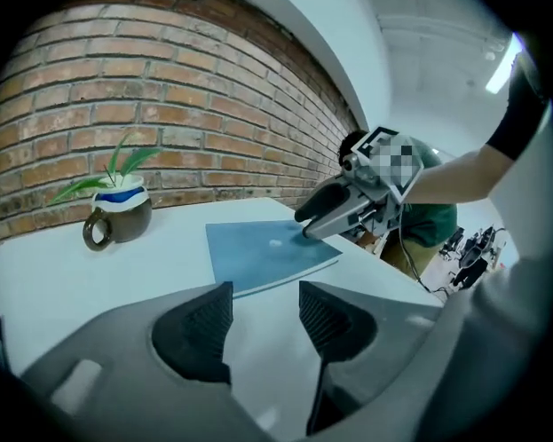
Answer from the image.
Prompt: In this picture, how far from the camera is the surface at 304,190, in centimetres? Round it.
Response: 86 centimetres

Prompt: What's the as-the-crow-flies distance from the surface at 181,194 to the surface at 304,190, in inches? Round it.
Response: 28 inches

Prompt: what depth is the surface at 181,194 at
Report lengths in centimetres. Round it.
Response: 35 centimetres

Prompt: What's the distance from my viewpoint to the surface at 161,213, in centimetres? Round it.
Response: 23 centimetres

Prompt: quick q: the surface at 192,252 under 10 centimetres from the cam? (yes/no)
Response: no

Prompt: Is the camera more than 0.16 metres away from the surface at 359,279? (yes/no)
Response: yes

